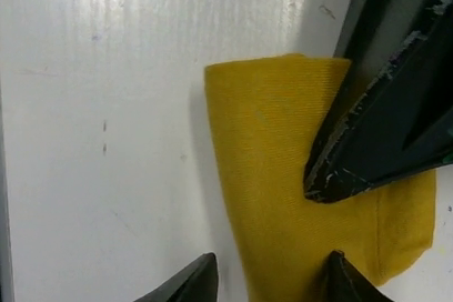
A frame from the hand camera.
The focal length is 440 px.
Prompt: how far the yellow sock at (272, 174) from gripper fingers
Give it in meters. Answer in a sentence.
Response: I estimate 0.032 meters.

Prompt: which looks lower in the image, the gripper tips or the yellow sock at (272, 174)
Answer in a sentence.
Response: The gripper tips are lower in the image.

